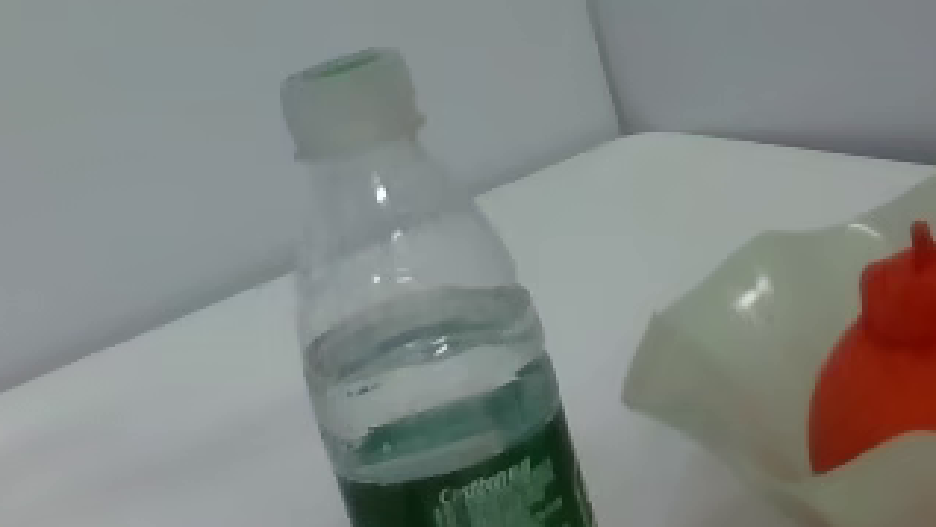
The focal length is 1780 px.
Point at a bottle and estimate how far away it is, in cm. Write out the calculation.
Position in the image: (419, 325)
Opposite edges: (322, 427), (549, 363)
Apparent size = sqrt((549 - 322)**2 + (427 - 363)**2) = 236 px
Real size ~ 5.7 cm
Distance from the camera = focal length * real size / apparent size = 1780 * 5.7 / 236 = 43.0 cm
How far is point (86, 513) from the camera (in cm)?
68.5
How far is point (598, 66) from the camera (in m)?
1.024
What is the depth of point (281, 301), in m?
0.893
